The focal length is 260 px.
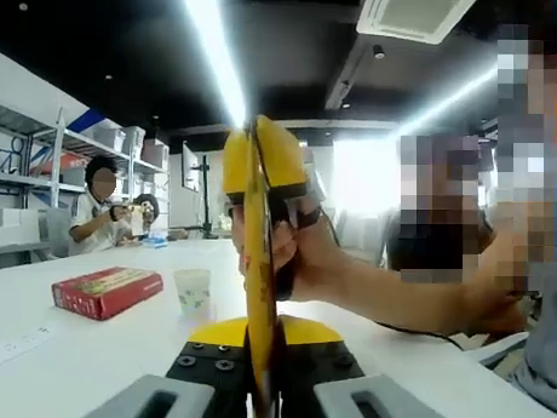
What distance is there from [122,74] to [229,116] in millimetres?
2169

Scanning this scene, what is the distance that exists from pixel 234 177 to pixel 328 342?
0.318ft

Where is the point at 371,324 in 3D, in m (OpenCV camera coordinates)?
(0.150, 0.188, 0.367)

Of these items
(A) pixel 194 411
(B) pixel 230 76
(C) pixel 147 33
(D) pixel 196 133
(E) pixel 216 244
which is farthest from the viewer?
(D) pixel 196 133

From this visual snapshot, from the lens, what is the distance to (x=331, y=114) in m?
4.557

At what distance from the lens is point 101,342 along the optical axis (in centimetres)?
27.2

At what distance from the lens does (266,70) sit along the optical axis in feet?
9.837

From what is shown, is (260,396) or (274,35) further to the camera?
(274,35)

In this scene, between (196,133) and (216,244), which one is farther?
(196,133)

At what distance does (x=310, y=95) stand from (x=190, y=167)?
257.7 cm

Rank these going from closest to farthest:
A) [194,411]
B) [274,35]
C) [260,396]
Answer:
[194,411] < [260,396] < [274,35]

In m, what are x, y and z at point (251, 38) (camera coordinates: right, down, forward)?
(-0.285, -1.817, 2.280)

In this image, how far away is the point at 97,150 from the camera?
255.9 cm

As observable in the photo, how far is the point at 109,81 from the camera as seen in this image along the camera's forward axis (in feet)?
8.077

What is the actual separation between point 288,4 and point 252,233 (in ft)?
8.163

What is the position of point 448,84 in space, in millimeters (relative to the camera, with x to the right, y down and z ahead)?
(2581, -1841, 2875)

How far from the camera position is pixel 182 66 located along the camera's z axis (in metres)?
2.563

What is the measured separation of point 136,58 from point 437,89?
4.213m

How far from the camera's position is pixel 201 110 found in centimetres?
391.4

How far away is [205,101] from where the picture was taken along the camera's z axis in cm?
359.2

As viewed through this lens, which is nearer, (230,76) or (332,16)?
(332,16)

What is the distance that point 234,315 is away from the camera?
43.5cm

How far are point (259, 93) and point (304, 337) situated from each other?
159.16 inches
